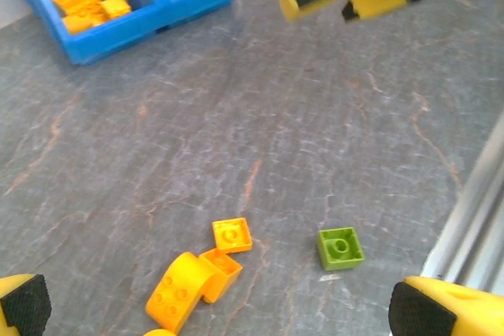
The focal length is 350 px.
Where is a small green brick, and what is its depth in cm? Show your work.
Pixel: (338, 244)
Endpoints: (318, 250), (360, 247)
Size in the image = sqrt((360 - 318)**2 + (250 - 247)**2) = 42 px
True size ~ 3.7 cm
Distance from the camera = focal length * true size / size in the image = 350 * 3.7 / 42 = 30.8 cm
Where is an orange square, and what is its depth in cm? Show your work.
Pixel: (232, 234)
Endpoints: (214, 239), (249, 232)
Size in the image = sqrt((249 - 214)**2 + (239 - 232)**2) = 36 px
True size ~ 3.3 cm
Distance from the camera = focal length * true size / size in the image = 350 * 3.3 / 36 = 32.1 cm
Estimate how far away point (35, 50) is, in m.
0.55
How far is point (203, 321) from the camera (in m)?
0.30
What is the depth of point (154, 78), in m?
0.50
